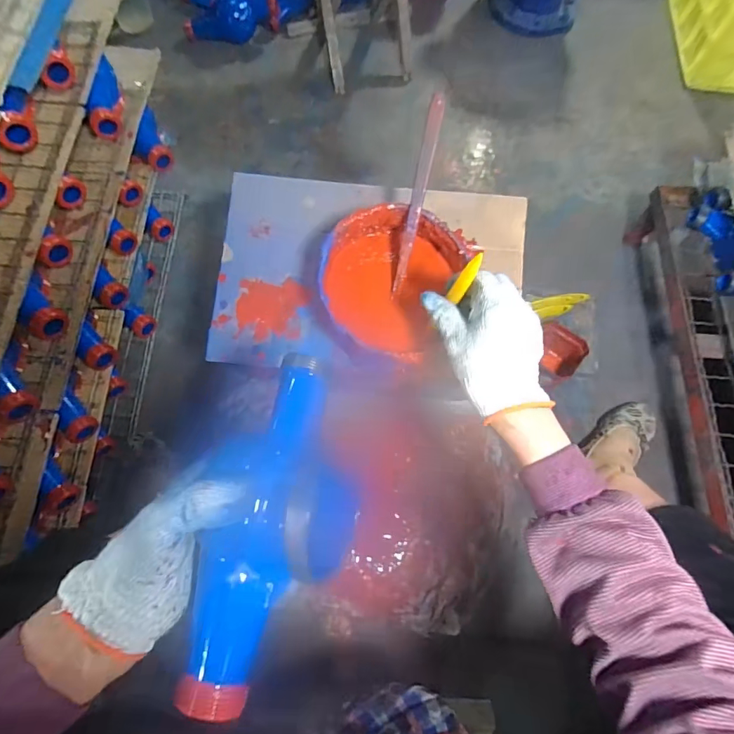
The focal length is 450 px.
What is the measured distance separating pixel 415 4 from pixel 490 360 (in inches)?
40.51

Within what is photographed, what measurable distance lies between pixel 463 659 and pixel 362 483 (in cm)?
28.2

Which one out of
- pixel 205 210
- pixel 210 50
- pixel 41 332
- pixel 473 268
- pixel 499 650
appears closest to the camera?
pixel 473 268

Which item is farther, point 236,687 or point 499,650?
point 499,650

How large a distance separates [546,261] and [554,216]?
93 mm

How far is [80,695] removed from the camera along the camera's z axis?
0.831 ft

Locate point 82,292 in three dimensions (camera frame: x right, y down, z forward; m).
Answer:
(-0.383, -0.101, 0.599)

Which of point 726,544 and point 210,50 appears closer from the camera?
point 726,544

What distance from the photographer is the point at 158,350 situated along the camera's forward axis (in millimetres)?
801

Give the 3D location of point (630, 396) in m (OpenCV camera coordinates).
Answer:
(0.456, 0.052, 0.770)

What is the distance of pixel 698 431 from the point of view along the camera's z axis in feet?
2.166

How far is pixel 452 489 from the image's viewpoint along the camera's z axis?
2.273 ft

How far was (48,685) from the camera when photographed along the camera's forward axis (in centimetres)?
24.1

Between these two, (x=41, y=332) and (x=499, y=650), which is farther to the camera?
(x=499, y=650)

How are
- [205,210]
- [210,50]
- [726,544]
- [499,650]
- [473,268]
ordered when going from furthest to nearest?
1. [210,50]
2. [205,210]
3. [499,650]
4. [726,544]
5. [473,268]

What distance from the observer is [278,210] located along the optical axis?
571 millimetres

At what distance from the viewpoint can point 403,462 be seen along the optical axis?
0.717 m

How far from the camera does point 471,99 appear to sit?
3.119 ft

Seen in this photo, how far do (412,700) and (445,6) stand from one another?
134.4cm

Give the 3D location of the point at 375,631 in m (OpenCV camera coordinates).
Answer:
(0.013, 0.389, 0.655)

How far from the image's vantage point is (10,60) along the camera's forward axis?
1.514ft

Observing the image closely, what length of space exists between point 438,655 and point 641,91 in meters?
1.227

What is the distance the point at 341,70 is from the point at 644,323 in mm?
804
